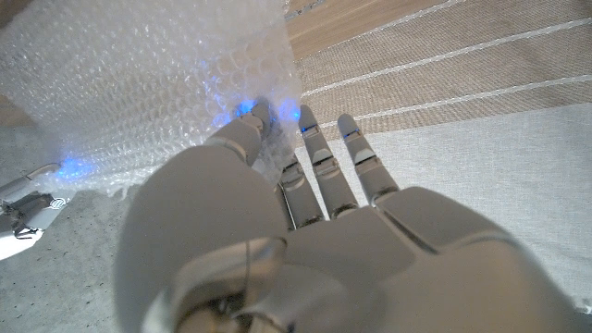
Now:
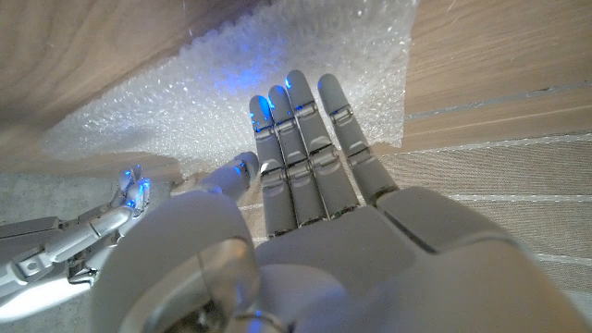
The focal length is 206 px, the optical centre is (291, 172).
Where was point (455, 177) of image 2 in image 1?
[396, 49]
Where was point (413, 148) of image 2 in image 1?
[361, 29]
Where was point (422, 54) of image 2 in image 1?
out of view
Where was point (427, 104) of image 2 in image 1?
out of view
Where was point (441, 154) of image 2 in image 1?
[385, 30]
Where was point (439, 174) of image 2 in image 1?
[384, 50]
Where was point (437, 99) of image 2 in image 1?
out of view
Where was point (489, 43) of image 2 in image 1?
out of view
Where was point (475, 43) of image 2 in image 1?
out of view
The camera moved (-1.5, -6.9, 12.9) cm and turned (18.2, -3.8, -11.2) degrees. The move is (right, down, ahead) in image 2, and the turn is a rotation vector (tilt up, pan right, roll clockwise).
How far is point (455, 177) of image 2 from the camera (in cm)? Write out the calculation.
Match in image 1: (396, 49)
Lens distortion: small, but non-square pixels can throw off triangulation
Depth by eye ≈ 48.4 cm
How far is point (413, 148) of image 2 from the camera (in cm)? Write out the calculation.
Match in image 1: (361, 29)
Lens distortion: small, but non-square pixels can throw off triangulation
Depth by eye ≈ 48.6 cm
